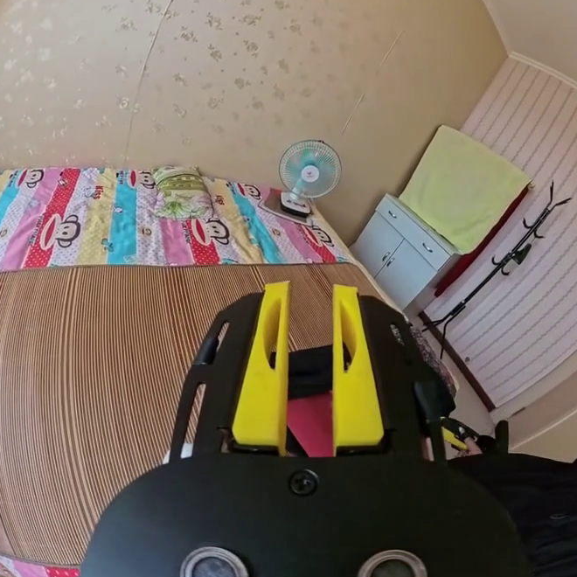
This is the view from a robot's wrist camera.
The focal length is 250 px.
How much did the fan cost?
I can't tell from the photo.

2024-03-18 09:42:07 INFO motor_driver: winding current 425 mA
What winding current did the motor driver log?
425 mA

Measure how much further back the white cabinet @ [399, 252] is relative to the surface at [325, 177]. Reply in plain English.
Measured from the camera, the white cabinet @ [399, 252] sits behind the surface at [325, 177] by 633 mm.

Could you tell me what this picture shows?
A gripper with yellow fingers is held over a bed in a bedroom, with a fan, a white cabinet and a black coat rack nearby.

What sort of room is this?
A bedroom.

